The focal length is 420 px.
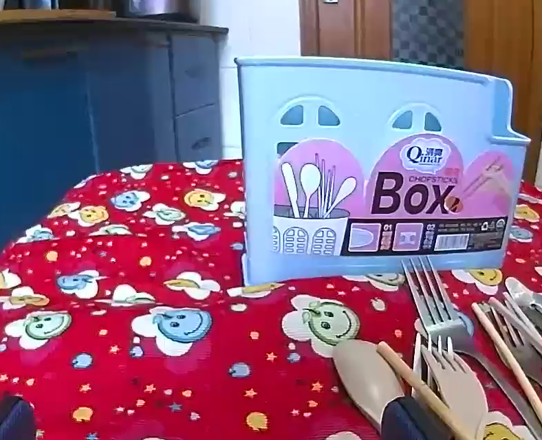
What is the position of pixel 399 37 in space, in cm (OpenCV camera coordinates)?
(43.2, -60.6, 126.9)

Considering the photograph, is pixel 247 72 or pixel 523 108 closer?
pixel 247 72

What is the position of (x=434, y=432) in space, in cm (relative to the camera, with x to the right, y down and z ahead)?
(3.9, 4.7, 8.4)

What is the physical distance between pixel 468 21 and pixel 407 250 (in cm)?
130.4

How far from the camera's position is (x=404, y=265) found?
0.245 m

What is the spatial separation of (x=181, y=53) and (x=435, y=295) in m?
1.092

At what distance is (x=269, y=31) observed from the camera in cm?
136.6

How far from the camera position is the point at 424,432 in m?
0.084

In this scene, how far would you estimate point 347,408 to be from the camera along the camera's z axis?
163 mm

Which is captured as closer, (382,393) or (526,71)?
(382,393)

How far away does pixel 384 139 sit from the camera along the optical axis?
8.79 inches

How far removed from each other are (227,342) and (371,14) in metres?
1.336

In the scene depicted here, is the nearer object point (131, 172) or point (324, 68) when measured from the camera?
point (324, 68)

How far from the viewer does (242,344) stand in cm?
19.3

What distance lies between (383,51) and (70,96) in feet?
3.284

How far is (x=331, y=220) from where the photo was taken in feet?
0.790

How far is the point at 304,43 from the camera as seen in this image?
4.374ft

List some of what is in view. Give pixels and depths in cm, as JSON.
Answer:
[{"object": "light blue utensil box", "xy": [380, 172], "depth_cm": 23.0}, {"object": "beige spoon", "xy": [366, 379], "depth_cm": 16.7}]
